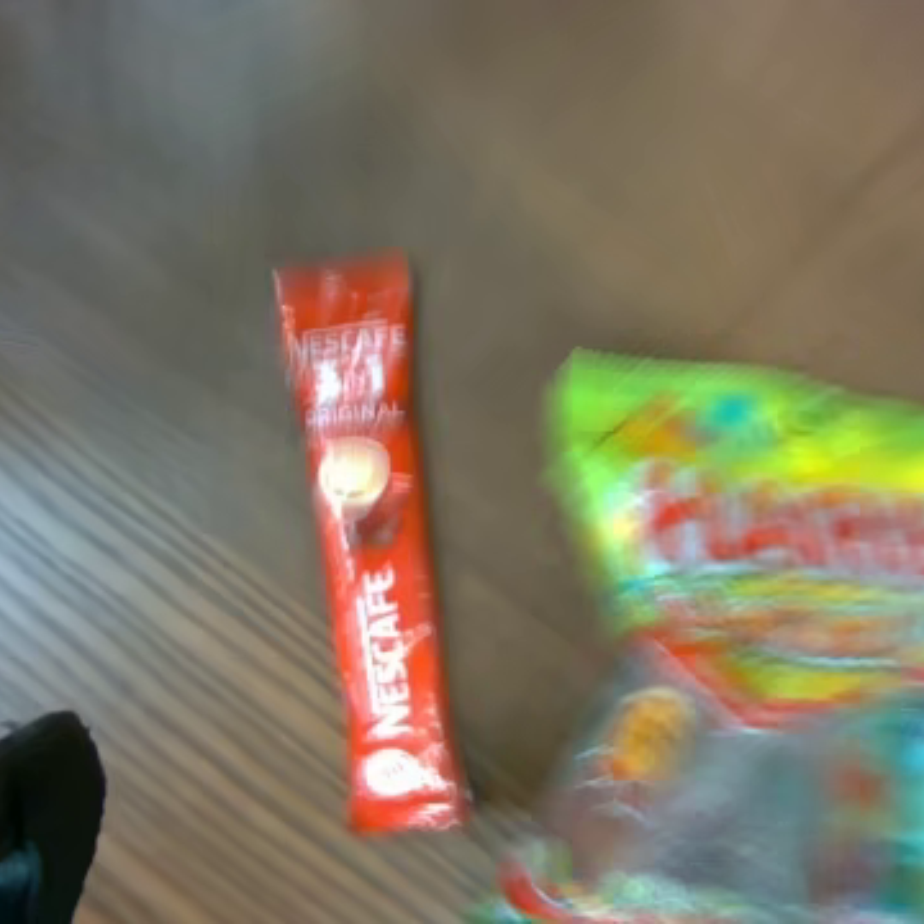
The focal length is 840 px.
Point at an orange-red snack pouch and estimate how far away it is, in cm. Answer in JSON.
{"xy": [345, 299], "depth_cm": 21.5}
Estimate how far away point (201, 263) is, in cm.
21.9
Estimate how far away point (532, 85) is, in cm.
21.6
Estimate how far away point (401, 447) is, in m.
0.217
